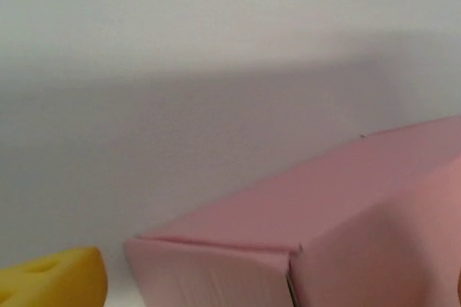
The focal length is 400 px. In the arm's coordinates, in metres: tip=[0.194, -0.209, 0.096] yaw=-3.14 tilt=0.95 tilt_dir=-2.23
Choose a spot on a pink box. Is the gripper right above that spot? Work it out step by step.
Pink box: pixel (325, 264)
Going straight down, the gripper lands at: (291, 269)
Error right in the picture: about -0.003 m
Error up in the picture: about 0.002 m
Picture right, in the arm's axes = (cos(yaw), sin(yaw)) = (cos(-3.14), sin(-3.14)) = (-1.000, -0.002)
Picture up, in the arm's axes = (-sin(yaw), cos(yaw)) = (0.002, -1.000)
Move = error right * picture right + error up * picture up = -0.003 * (-1.000, -0.002) + 0.002 * (0.002, -1.000) = (0.003, -0.002) m
Target = tip + move = (0.194, -0.209) + (0.003, -0.002) = (0.197, -0.211) m
Distance to move = sqrt(0.003^2 + (-0.002)^2) = 0.004 m
Lined up (within 0.02 m)? 0.004 < 0.02, so yes
